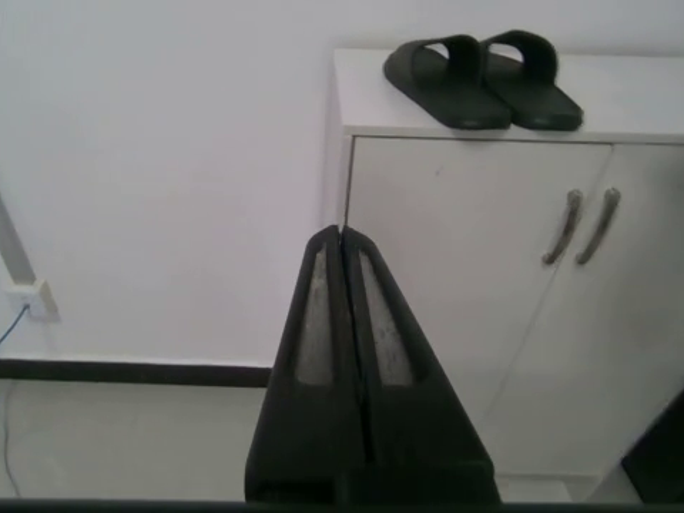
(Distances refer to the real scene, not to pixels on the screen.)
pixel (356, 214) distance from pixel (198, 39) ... 306 mm
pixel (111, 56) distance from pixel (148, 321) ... 433 mm
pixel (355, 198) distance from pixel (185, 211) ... 352 mm
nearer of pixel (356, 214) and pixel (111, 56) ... pixel (356, 214)
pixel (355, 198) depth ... 396 mm
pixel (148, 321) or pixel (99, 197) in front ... pixel (99, 197)
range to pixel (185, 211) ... 655 mm
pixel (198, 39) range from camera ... 528 mm
